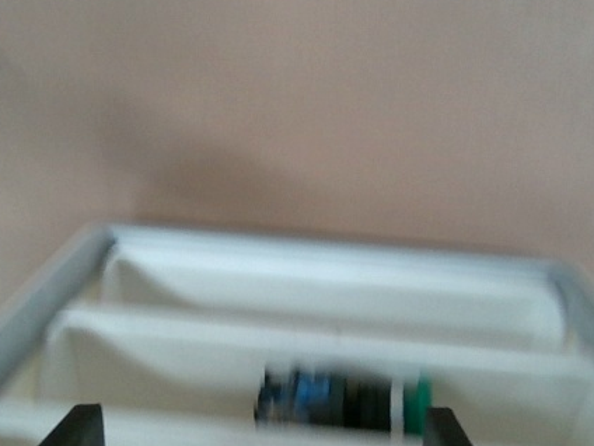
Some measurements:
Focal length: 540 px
Q1. What is the distance between the surface at column 433, row 436 and the surface at column 300, row 418, measured point to point, in inches?
A1. 4.3 inches.

Q2. Which object lies further away from the lens, the surface at column 17, row 295 or the surface at column 27, row 91?
A2. The surface at column 17, row 295.

Q3. which is nearer, the surface at column 547, row 404 or the surface at column 259, row 436
A3. The surface at column 259, row 436.

Q4. how far away is the surface at column 300, row 418 from the camera in this shot
Answer in inches.
A4. 9.3 inches.

Q5. What's the camera's distance to the surface at column 433, row 436, in inches?
A5. 5.4 inches.

Q6. What depth does the camera see the surface at column 586, row 140 at, in inches?
A6. 11.3 inches.

